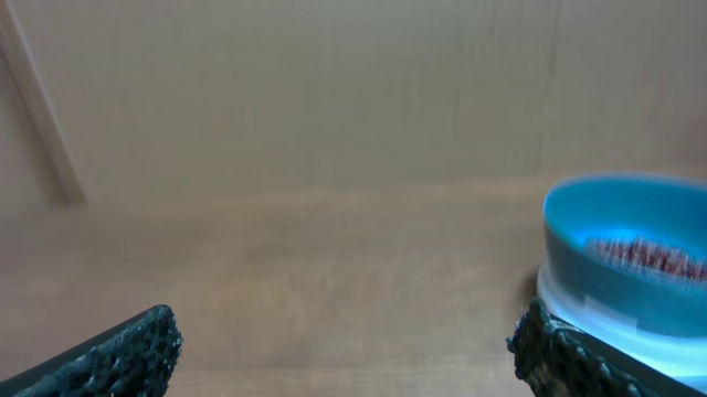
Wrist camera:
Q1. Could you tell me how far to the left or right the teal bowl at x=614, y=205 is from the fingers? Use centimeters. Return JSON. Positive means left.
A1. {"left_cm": -26}

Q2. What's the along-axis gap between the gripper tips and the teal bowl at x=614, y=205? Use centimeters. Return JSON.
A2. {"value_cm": 24}

